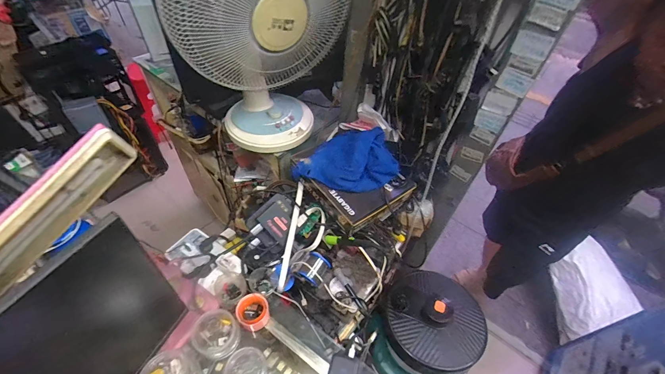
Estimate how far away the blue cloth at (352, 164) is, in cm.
77.7
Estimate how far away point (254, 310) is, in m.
0.62
